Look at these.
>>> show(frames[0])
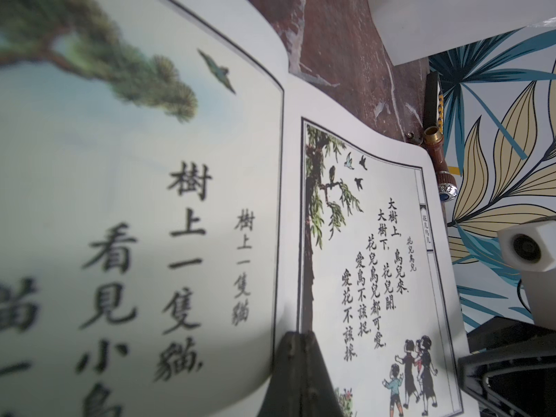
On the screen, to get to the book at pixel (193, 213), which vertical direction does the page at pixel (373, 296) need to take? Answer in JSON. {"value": "up"}
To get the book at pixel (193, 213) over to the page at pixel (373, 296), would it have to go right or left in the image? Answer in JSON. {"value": "right"}
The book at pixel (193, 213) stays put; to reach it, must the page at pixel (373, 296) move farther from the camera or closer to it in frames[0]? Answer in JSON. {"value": "closer"}
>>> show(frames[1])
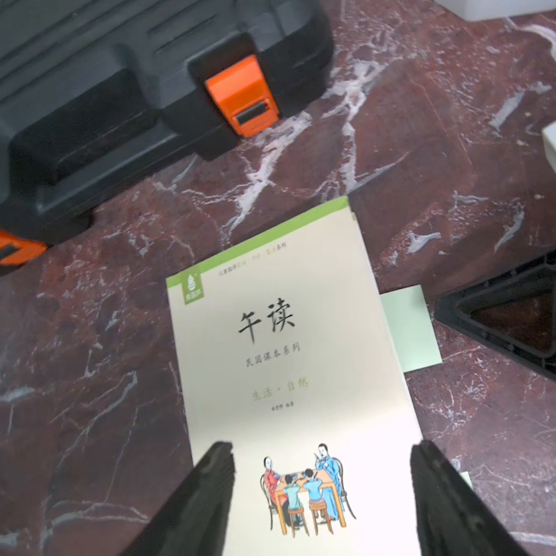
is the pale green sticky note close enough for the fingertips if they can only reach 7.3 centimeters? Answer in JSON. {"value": false}
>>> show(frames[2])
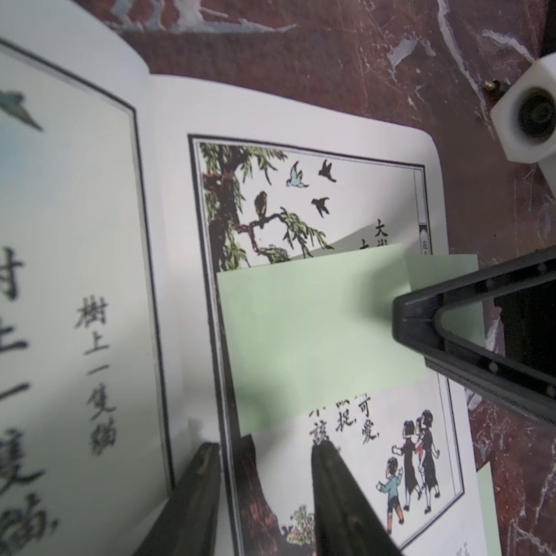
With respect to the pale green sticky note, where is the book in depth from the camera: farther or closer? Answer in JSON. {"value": "closer"}
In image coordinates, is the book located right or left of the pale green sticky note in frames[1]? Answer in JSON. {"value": "left"}
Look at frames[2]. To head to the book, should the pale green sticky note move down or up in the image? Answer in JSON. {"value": "up"}
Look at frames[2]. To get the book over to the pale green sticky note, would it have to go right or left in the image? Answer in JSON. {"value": "right"}
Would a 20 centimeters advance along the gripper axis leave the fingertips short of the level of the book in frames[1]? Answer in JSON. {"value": false}
